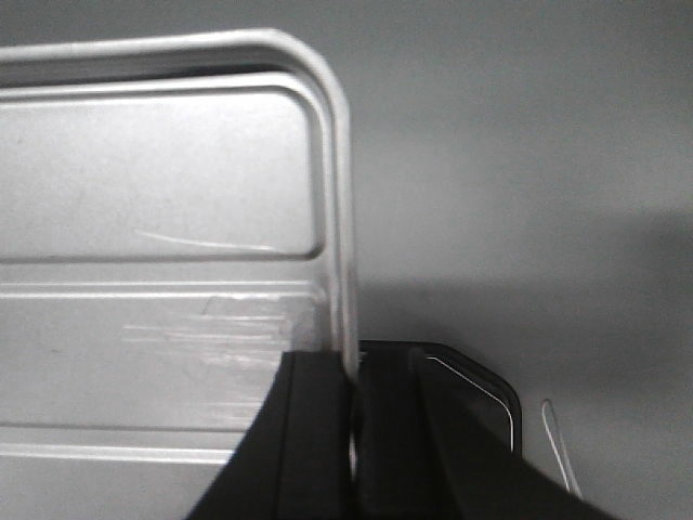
Between pixel (365, 377) and pixel (282, 202), the nearer to the camera turns out to be pixel (365, 377).
Between pixel (233, 62) and pixel (416, 464), the nearer to the camera turns out to be pixel (416, 464).
Between pixel (100, 380) and pixel (378, 466), the nearer to the camera turns out to be pixel (378, 466).
